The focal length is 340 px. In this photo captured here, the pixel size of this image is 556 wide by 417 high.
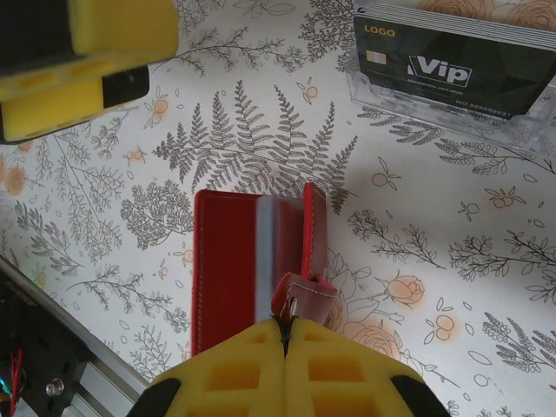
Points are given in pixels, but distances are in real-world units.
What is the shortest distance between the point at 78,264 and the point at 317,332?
279mm

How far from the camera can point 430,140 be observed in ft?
0.635

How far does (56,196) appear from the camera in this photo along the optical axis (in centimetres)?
30.9

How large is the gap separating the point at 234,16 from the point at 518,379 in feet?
0.943

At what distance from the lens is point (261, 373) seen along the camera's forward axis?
2.54 inches

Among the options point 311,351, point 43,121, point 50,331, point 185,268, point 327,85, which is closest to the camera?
point 311,351

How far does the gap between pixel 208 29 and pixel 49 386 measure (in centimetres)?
31.4

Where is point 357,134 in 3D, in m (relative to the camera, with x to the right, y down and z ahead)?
(0.048, -0.046, 0.210)

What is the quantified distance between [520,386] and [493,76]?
0.499 ft

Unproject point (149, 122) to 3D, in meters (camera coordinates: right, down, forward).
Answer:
(-0.106, -0.070, 0.273)

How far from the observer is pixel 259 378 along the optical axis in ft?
0.224

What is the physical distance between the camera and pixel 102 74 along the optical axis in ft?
0.312

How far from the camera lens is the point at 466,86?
0.550 ft

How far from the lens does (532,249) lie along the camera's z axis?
0.171 meters

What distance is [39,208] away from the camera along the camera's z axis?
1.038 feet

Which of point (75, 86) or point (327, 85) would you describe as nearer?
point (75, 86)

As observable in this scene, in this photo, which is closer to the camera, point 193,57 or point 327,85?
point 327,85
